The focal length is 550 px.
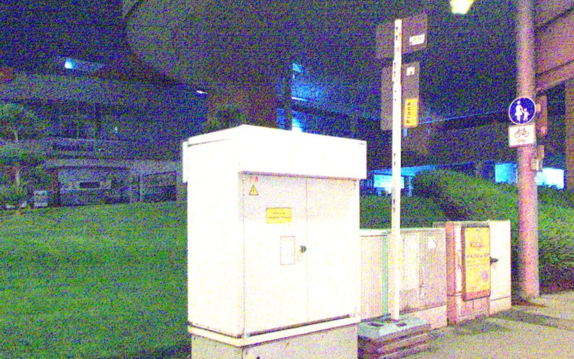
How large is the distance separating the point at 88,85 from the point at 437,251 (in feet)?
160

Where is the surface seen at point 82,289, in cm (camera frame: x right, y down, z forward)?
(-222, 116, 597)

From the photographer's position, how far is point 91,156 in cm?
4973

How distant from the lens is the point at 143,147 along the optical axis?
51710mm

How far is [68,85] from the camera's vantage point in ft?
162

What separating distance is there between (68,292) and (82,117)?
192ft

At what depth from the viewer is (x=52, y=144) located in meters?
48.7

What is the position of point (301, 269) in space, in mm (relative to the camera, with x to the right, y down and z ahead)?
(113, 675, 4221)

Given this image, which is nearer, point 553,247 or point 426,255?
point 426,255

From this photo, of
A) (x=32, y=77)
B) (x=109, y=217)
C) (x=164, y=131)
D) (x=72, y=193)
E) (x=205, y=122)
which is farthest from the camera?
(x=72, y=193)

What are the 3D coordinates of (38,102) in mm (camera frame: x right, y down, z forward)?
(-24175, -7227, 54326)

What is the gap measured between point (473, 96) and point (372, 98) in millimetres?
8963

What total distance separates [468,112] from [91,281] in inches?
2166

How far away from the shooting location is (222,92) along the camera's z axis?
159ft

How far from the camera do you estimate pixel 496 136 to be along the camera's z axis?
43.8 meters

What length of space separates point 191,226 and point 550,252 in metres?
6.80

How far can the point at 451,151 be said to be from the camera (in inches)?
1848

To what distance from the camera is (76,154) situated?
161 feet

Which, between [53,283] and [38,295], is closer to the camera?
[38,295]

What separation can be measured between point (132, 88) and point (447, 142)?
95.0ft

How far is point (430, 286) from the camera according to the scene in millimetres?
6004

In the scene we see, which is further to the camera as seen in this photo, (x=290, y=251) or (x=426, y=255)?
(x=426, y=255)

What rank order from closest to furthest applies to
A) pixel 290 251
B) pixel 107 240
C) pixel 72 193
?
1. pixel 290 251
2. pixel 107 240
3. pixel 72 193
